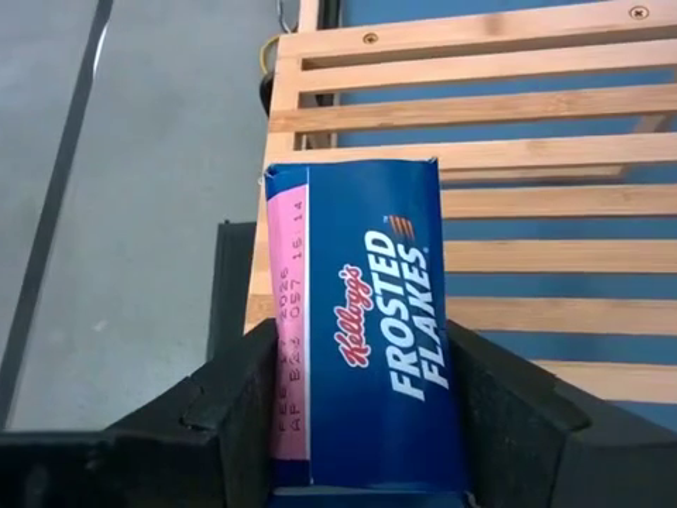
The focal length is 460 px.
Input: What's the straight-line gap from fingertip to the blue box at (364, 325)?
[A] 0.043 meters
[B] 0.025 meters
Output: B
